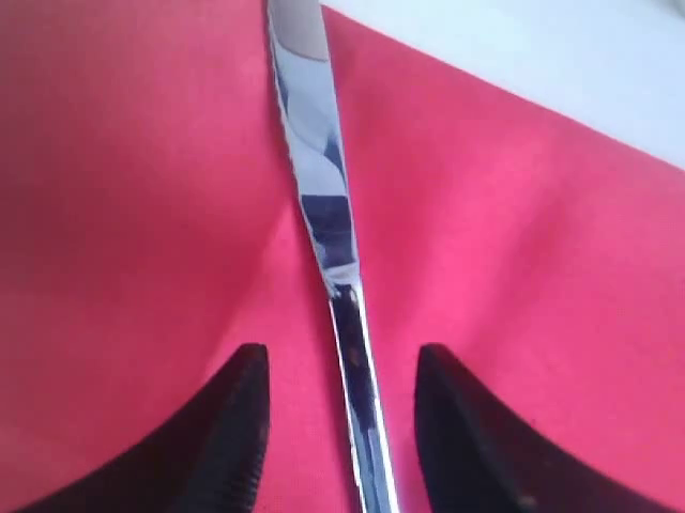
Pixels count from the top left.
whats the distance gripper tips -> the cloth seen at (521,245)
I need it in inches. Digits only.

2.7

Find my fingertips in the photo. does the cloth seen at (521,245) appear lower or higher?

higher

